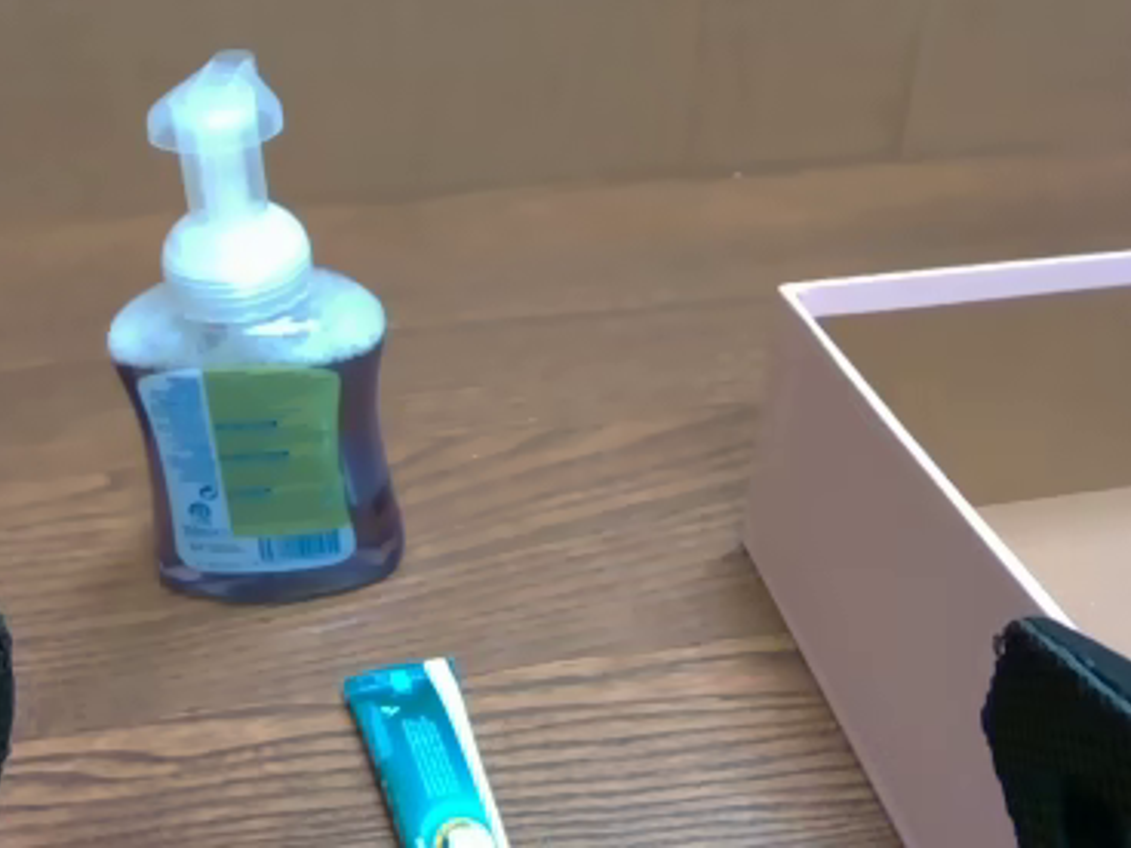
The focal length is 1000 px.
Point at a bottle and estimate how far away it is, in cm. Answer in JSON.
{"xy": [247, 339], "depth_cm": 28.0}
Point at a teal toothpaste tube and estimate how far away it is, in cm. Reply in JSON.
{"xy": [404, 698], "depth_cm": 28.6}
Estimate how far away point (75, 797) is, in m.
0.270
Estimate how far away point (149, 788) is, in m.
0.272
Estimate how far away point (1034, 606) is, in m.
0.194
